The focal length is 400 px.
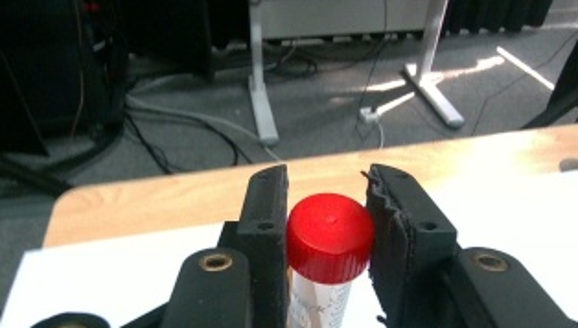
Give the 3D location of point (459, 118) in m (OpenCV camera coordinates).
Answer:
(0.652, -0.171, 1.537)

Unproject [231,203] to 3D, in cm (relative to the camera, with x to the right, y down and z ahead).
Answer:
(-5.6, 3.9, 38.6)

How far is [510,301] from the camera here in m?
0.059

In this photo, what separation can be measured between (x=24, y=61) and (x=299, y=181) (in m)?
1.104

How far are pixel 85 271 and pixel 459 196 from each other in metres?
0.326

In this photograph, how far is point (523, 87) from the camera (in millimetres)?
1796

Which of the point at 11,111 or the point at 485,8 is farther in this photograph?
the point at 485,8

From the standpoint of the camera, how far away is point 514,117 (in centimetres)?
160.9

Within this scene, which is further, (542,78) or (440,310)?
(542,78)

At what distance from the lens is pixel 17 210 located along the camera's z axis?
1.201 meters

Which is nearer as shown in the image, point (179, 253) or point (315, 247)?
point (315, 247)

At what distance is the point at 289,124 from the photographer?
5.118 feet

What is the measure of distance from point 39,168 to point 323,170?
1.216 m

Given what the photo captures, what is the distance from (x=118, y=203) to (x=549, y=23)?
272.5cm

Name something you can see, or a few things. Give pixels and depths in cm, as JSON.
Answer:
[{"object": "red cap", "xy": [330, 233], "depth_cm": 8.7}]

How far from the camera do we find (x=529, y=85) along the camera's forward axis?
180.6 cm

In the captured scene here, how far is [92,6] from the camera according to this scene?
168.8 centimetres

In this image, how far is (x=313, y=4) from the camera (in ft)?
5.113
